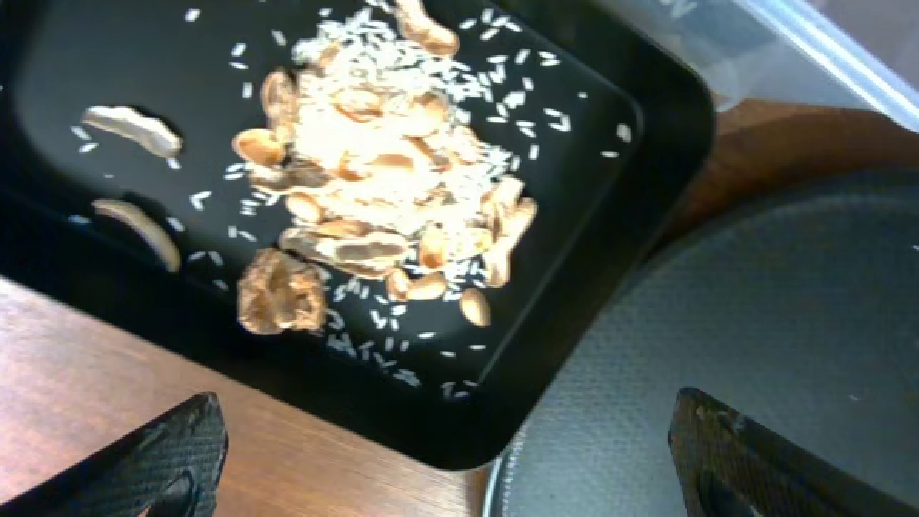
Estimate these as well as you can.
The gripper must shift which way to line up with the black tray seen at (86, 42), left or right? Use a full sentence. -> In the photo, the black tray seen at (86, 42) is found to the left of the gripper.
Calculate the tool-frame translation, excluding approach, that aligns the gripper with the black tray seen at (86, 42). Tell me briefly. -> The gripper should go 141 mm left and 57 mm up.
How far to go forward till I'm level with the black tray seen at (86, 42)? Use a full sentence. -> For the fingertips to be even with the black tray seen at (86, 42), the arm must advance 136 mm.
